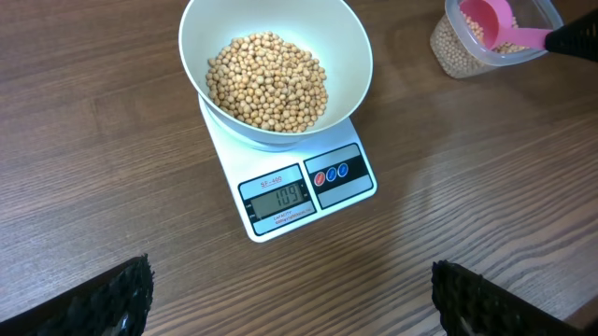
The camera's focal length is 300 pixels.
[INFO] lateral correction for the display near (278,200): left
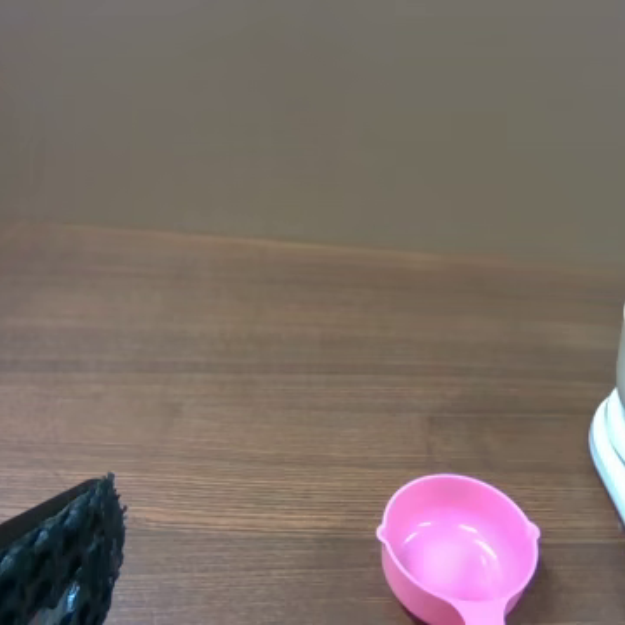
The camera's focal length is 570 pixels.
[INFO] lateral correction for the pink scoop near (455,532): right
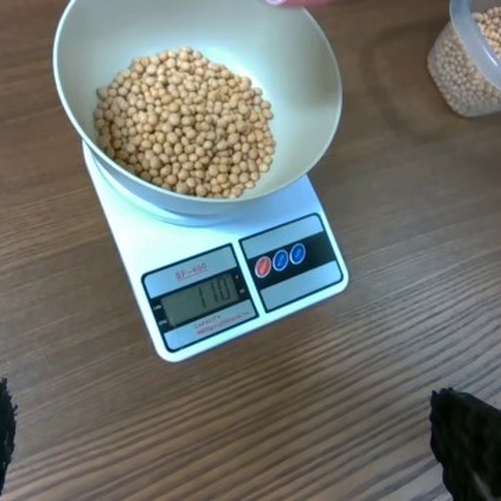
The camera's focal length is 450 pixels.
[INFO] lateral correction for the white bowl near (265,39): right
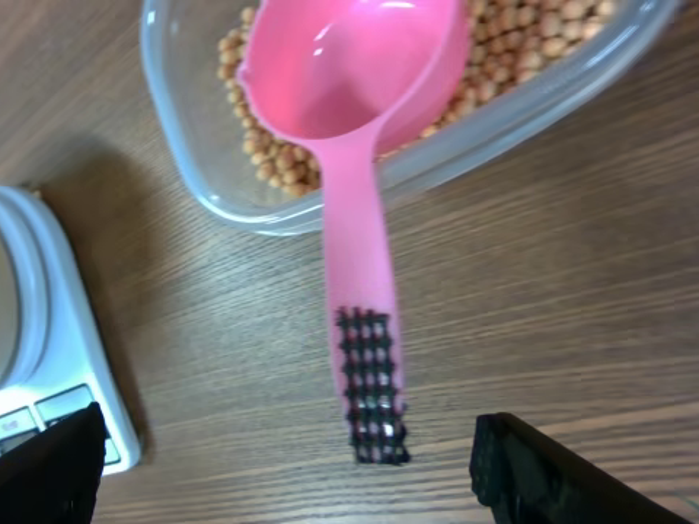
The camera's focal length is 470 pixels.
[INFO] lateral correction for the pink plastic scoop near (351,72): right
